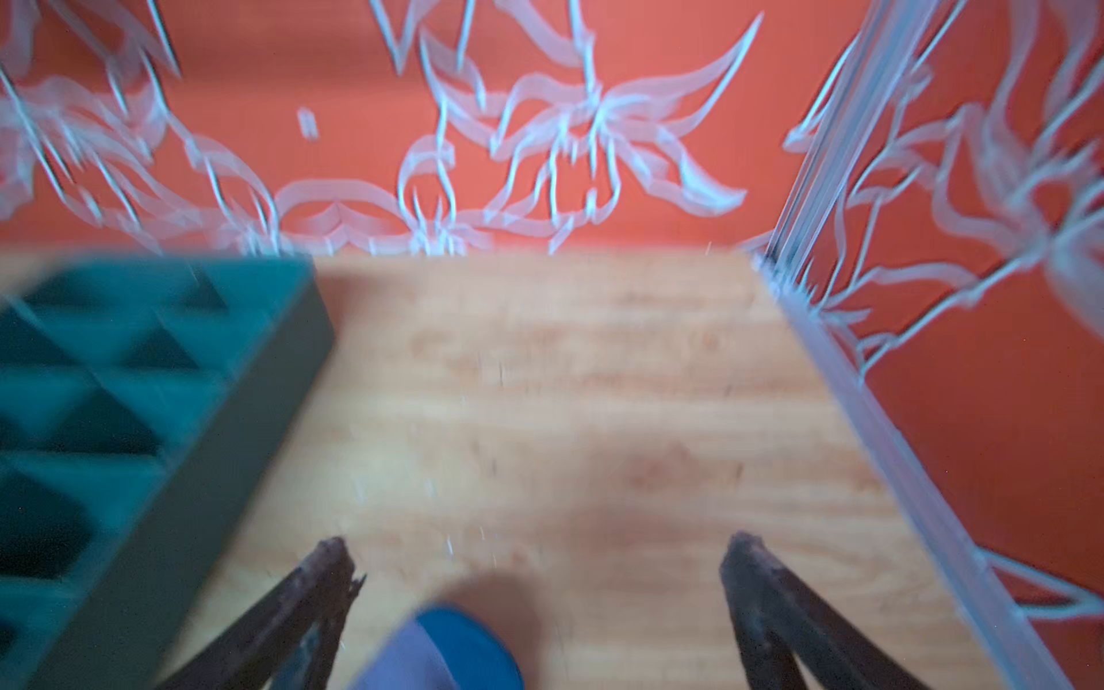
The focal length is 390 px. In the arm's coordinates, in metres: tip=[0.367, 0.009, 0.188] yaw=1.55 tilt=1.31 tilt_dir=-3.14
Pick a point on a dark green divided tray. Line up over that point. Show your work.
Dark green divided tray: at (256, 418)
Going straight down, the gripper lands at: (556, 685)
Gap right in the picture: about -0.205 m
Gap up in the picture: about 0.130 m
Picture right, in the arm's axes = (cos(yaw), sin(yaw)) = (cos(1.55), sin(1.55)) = (0.021, 1.000)
Picture up, in the arm's axes = (-sin(yaw), cos(yaw)) = (-1.000, 0.021)
Move = gap right * picture right + gap up * picture up = -0.205 * (0.021, 1.000) + 0.130 * (-1.000, 0.021) = (-0.134, -0.202) m
Goal = tip + move = (0.367, 0.009) + (-0.134, -0.202) = (0.233, -0.193) m
Length of the move = sqrt((-0.134)^2 + (-0.202)^2) = 0.242 m
Lined up before moving (within 0.02 m)? 0.242 >= 0.02, so no
